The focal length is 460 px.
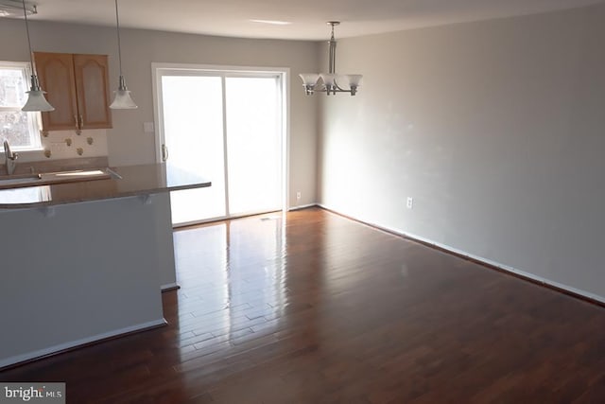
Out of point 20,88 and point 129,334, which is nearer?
point 129,334

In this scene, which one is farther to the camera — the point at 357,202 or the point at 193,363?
the point at 357,202

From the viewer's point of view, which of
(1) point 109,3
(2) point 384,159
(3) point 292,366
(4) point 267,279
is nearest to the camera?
(3) point 292,366

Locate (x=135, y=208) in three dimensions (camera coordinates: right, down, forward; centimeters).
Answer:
(-114, 5, 316)

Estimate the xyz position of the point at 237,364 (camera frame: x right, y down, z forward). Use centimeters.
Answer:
(-40, 101, 289)

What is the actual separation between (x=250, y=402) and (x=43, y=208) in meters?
1.69

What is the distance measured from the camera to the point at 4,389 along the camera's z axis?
2.67 m

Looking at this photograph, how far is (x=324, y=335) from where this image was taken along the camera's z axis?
324 cm

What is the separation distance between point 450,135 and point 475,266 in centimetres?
133

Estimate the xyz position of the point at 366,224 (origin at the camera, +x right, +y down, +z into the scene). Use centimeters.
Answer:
(81, 29, 591)

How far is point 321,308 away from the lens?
363 cm

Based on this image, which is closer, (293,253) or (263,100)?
(293,253)

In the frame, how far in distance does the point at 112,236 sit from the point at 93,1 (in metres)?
1.72

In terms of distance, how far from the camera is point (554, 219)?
3988mm

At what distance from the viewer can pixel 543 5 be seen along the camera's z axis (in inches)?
136

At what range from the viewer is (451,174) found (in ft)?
15.7

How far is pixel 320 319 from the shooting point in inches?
136

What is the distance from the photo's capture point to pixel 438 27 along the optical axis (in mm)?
4664

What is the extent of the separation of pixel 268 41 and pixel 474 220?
10.9 ft

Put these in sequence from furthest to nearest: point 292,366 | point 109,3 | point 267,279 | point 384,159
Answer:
1. point 384,159
2. point 267,279
3. point 109,3
4. point 292,366

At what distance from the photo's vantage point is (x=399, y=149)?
5.32 meters

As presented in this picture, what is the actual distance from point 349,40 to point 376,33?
52cm

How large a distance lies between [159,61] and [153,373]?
3580mm
